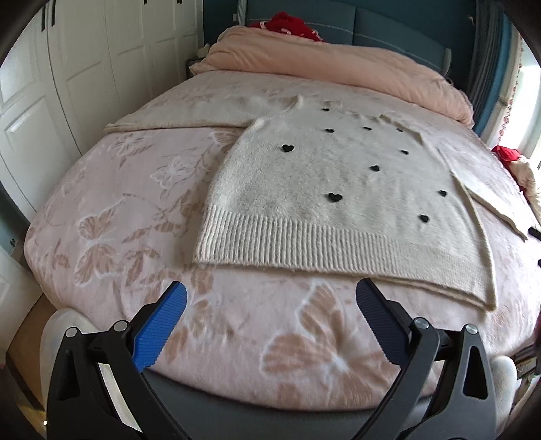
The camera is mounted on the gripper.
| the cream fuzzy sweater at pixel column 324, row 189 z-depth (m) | 0.277 |
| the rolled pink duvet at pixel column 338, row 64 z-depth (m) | 0.704 |
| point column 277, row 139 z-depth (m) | 0.350 |
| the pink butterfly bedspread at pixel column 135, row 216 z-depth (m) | 0.234 |
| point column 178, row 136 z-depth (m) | 0.365 |
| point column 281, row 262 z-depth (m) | 0.202 |
